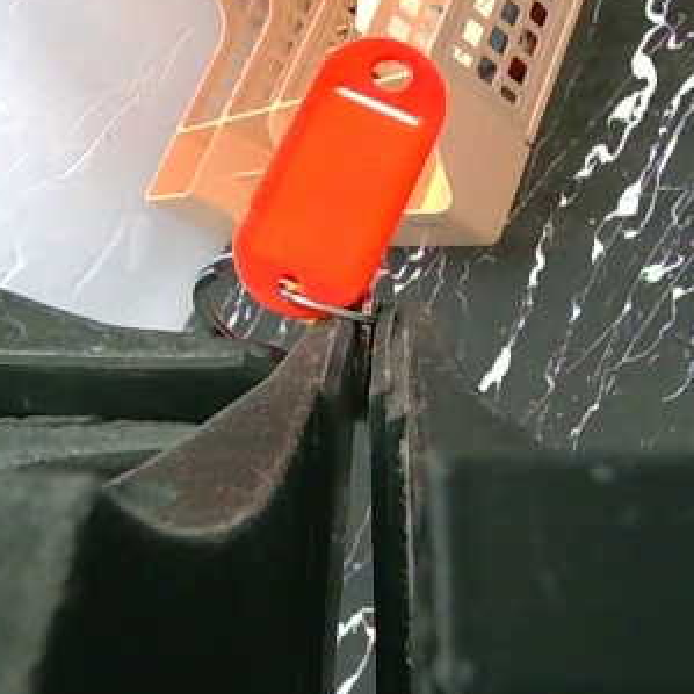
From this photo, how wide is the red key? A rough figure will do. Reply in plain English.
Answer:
To grasp the red key, the gripper must open about 22 millimeters.
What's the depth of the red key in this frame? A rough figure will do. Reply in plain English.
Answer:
From the lens, the red key is about 139 millimeters away.
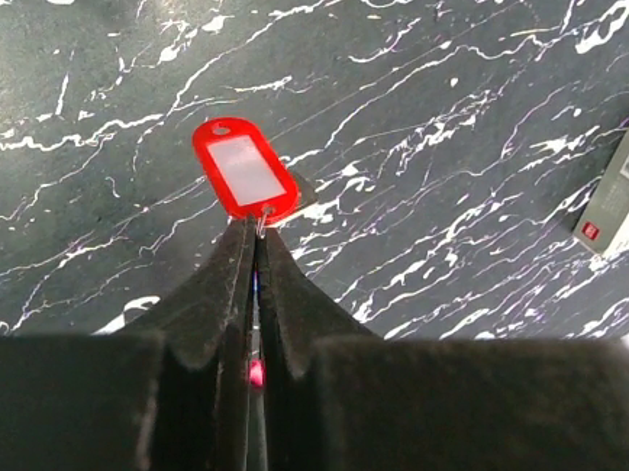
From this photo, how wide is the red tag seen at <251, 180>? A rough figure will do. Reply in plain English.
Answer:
To grasp the red tag seen at <251, 180>, the gripper must open about 21 millimeters.
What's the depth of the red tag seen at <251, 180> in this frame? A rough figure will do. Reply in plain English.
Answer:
From the lens, the red tag seen at <251, 180> is about 163 millimeters away.
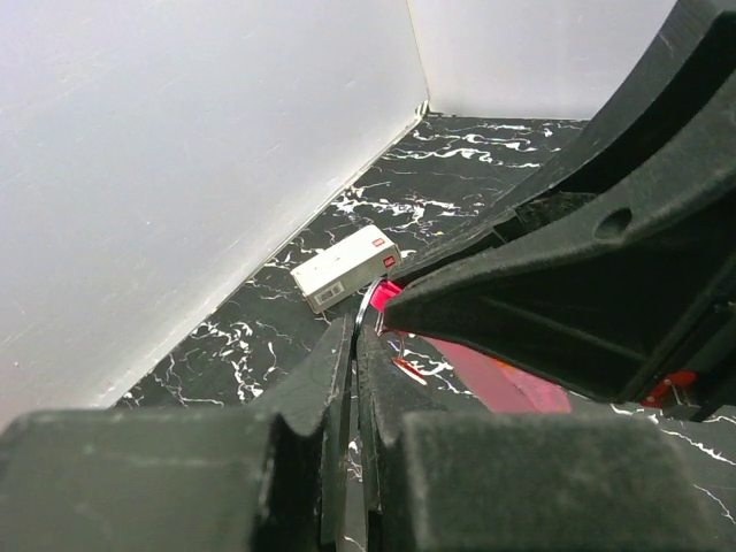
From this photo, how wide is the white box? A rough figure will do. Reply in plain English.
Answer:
To grasp the white box, the gripper must open about 58 millimeters.
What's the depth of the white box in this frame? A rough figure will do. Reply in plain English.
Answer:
From the lens, the white box is about 486 millimeters away.
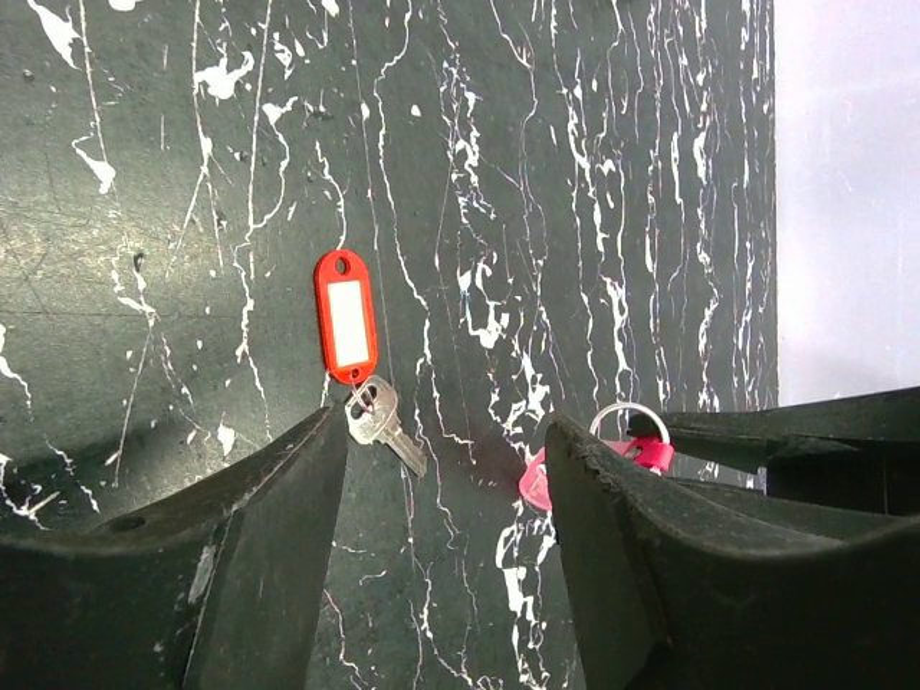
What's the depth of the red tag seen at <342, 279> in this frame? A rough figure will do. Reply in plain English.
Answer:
From the lens, the red tag seen at <342, 279> is about 203 millimeters away.
